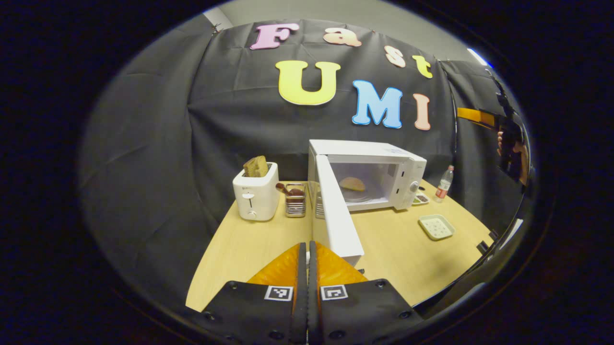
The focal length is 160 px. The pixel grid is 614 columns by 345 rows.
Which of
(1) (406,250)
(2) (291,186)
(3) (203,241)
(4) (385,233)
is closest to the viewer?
(1) (406,250)

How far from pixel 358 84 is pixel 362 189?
0.664 metres

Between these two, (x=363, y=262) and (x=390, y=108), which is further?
(x=390, y=108)

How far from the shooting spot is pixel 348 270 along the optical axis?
0.279 ft

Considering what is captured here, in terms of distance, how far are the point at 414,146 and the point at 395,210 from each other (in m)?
0.631

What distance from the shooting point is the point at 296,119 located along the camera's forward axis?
2.345 ft

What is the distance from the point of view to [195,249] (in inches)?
24.54

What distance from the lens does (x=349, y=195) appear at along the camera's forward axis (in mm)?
656

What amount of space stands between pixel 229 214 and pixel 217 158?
0.392 metres

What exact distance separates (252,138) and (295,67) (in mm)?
497

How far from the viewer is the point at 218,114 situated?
0.632m

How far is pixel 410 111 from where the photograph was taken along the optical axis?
2.577 feet

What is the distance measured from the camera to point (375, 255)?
0.366 metres

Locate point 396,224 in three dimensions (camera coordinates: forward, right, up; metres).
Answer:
(0.503, 0.351, -0.220)

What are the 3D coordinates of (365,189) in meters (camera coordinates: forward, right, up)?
(0.702, 0.282, -0.078)

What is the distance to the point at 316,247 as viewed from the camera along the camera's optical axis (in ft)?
0.412

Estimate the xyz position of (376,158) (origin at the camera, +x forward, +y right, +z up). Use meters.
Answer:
(0.476, 0.233, 0.061)

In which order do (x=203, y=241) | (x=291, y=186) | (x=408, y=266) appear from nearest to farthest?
(x=408, y=266) < (x=291, y=186) < (x=203, y=241)

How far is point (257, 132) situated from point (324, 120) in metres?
0.343

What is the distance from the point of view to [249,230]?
17.87 inches

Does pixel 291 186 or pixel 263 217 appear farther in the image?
pixel 291 186

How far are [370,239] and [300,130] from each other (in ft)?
2.083
